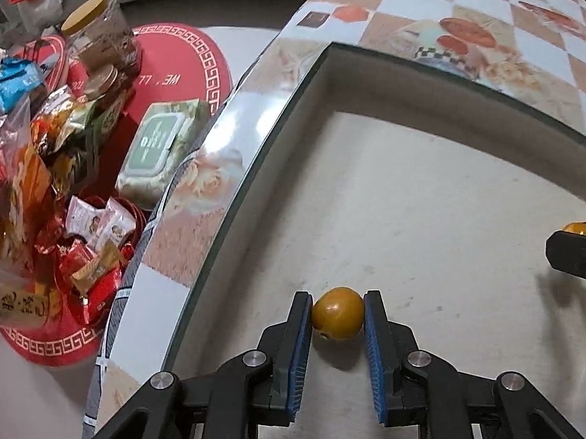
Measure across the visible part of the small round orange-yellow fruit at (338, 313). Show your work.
Real size ≈ 2.1 cm
Edges: (338, 287), (338, 341)
Apparent size = 341 − 287 = 54 px
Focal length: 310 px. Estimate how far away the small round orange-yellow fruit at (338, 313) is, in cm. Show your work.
Depth = focal length × real size ÷ apparent size = 310 × 2.1 ÷ 54 = 12.1 cm
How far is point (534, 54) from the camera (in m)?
0.212
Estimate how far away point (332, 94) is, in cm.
18.2
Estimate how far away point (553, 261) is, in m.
0.122
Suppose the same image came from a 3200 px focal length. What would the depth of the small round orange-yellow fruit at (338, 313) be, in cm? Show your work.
Depth = focal length × real size ÷ apparent size = 3200 × 2.1 ÷ 54 = 124.4 cm
